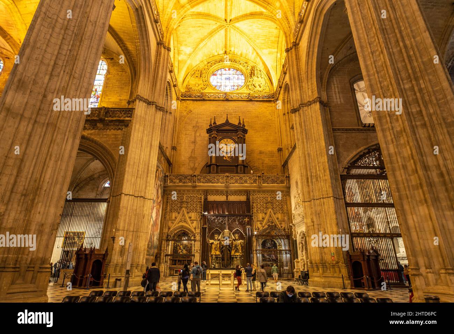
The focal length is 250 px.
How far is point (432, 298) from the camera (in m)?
4.496
